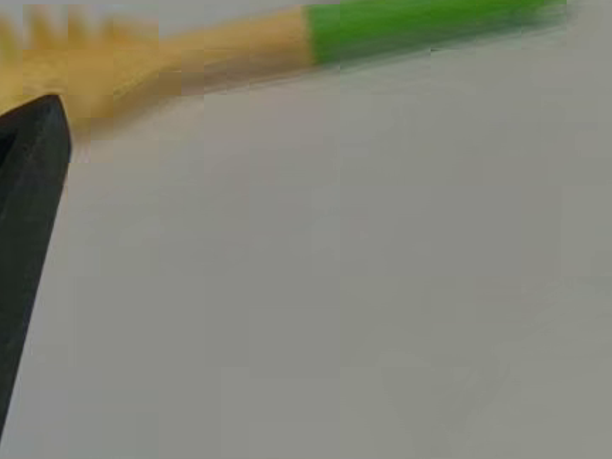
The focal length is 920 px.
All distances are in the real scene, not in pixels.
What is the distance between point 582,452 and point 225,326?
8.3cm

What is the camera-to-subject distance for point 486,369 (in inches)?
7.78

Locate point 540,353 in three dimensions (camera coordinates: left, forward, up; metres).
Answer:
(-0.051, 0.197, -0.027)

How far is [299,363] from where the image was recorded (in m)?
0.205

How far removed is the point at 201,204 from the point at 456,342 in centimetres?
7.6

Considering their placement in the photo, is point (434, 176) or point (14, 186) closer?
point (14, 186)

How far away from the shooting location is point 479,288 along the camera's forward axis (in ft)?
0.687

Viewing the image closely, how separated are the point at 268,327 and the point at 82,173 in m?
0.074

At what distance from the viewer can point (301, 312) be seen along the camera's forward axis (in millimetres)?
213

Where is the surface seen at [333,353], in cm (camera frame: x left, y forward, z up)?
(-0.6, 20.5, -2.7)

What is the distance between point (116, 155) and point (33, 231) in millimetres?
146

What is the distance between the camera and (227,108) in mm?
256

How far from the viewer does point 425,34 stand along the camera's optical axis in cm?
26.2

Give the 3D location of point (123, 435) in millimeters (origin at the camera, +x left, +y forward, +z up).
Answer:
(39, 201, -44)

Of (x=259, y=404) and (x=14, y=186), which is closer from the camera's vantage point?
(x=14, y=186)

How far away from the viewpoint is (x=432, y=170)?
23.2 centimetres

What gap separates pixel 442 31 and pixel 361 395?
116 millimetres

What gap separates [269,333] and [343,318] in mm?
17

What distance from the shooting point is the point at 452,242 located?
0.218 metres

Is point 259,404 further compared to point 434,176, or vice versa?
point 434,176

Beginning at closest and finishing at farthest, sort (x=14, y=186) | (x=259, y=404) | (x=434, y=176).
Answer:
(x=14, y=186) < (x=259, y=404) < (x=434, y=176)

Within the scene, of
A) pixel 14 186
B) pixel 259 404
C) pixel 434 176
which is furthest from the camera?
pixel 434 176

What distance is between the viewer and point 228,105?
0.842 feet
